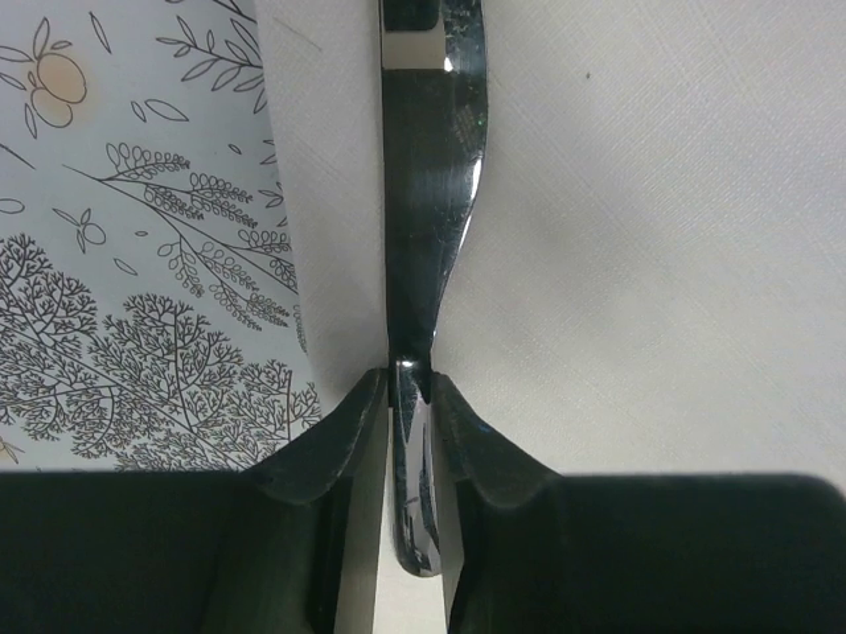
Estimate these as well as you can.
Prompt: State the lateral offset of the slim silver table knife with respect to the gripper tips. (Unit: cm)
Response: right: 0.5

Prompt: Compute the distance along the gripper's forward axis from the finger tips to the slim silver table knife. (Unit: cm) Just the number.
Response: 2.8

